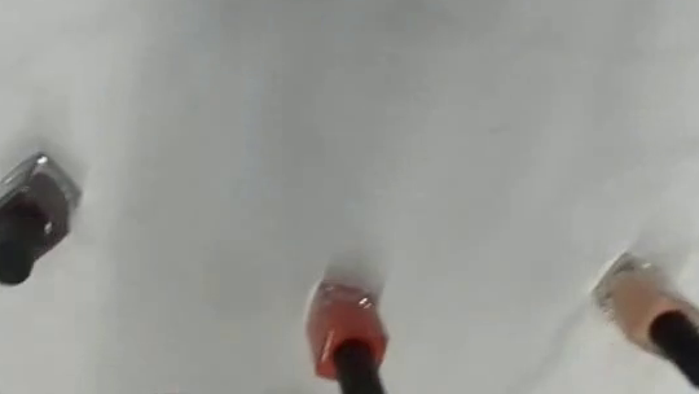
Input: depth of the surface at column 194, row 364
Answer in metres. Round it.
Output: 0.44 meters.
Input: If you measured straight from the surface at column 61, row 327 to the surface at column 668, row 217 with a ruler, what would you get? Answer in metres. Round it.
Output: 0.28 meters.
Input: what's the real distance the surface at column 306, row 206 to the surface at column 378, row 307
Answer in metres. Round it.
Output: 0.06 meters.
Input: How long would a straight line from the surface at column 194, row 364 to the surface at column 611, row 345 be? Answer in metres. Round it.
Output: 0.20 meters.
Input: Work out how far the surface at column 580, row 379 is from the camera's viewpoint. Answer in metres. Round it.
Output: 0.47 meters.
